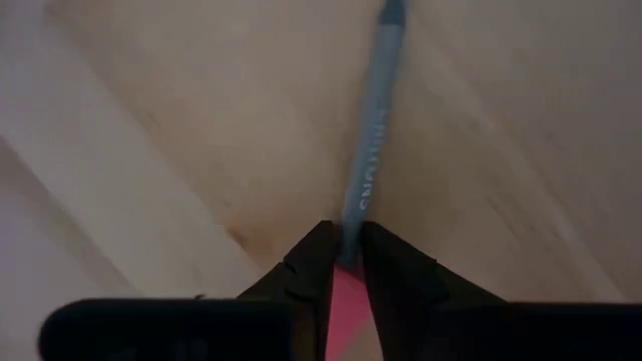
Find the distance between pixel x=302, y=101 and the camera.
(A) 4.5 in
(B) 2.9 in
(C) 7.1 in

A

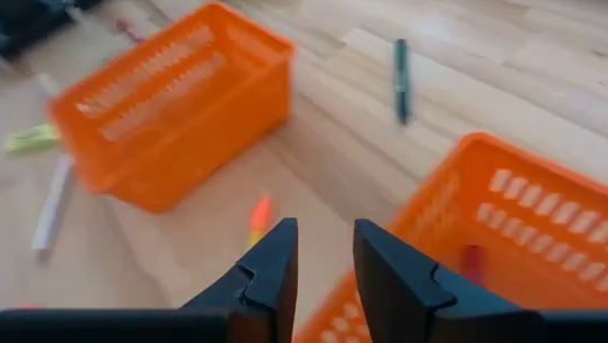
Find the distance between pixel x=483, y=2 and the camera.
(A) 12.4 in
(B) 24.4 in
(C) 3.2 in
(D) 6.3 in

A

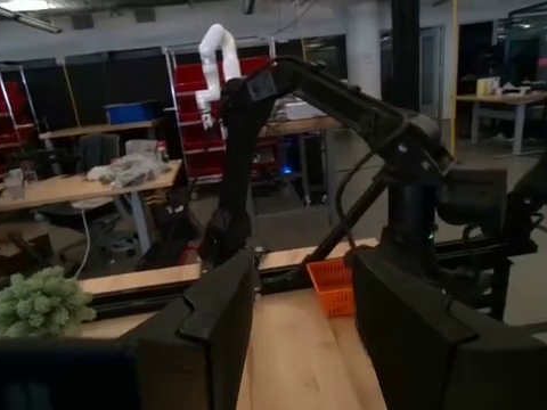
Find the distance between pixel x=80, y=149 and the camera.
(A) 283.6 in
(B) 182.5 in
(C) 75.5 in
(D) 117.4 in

D

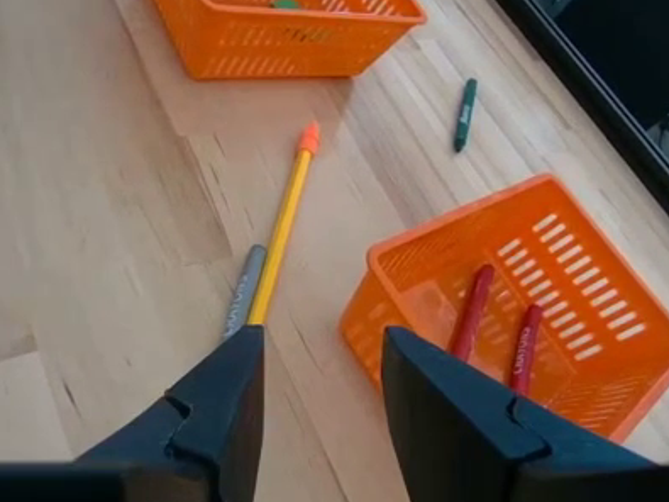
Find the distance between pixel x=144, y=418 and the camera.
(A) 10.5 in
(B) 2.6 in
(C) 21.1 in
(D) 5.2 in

B

